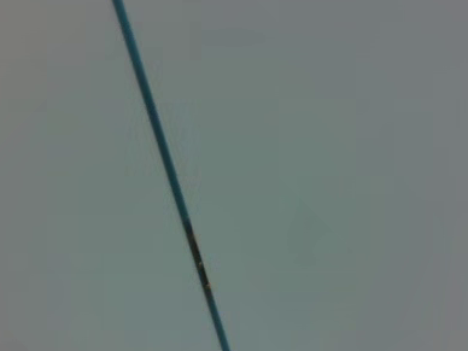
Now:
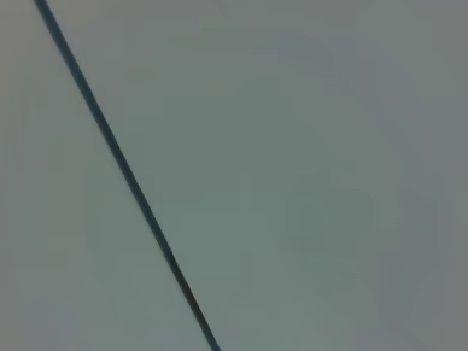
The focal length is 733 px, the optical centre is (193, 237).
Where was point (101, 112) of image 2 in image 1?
[145, 71]
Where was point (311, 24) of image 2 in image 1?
[358, 13]
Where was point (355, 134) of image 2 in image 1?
[382, 126]
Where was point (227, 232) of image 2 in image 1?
[246, 205]
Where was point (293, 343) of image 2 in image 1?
[292, 324]
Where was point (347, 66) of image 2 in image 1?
[385, 59]
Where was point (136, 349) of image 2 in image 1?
[140, 310]
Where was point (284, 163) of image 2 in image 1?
[310, 145]
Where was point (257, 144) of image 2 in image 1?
[288, 122]
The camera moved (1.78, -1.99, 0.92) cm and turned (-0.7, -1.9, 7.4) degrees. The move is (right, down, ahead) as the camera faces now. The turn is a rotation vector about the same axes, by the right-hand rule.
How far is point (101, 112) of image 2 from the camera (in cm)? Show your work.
In image 1: (145, 71)
Lens distortion: small
With the camera's turn undone = (145, 71) rotated by (0.7, 1.9, -7.4) degrees = (148, 68)
Parallax in x = 148 - 101 = 47 px
Pixels from centre = 148 - 193 = -45 px
Depth = (focal length · move right - pixels from centre · move ahead) / parallax = (733 · 1.78 - (-45) · 0.92) / 47 = (1304.74 - (-41.4)) / 47 = 1346.14 / 47 = 28.6 cm
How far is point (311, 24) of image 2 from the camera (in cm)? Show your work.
In image 1: (358, 13)
Lens distortion: small
With the camera's turn undone = (358, 13) rotated by (0.7, 1.9, -7.4) degrees = (353, -20)
Parallax in y = -20 - 24 = -44 px
Pixels from centre = -20 - 237 = -257 px
Depth = (focal length · move down - pixels from centre · move ahead) / parallax = (733 · (-1.99) - (-257) · 0.92) / (-44) = (-1458.67 - (-236.44)) / (-44) = -1222.23 / (-44) = 27.8 cm
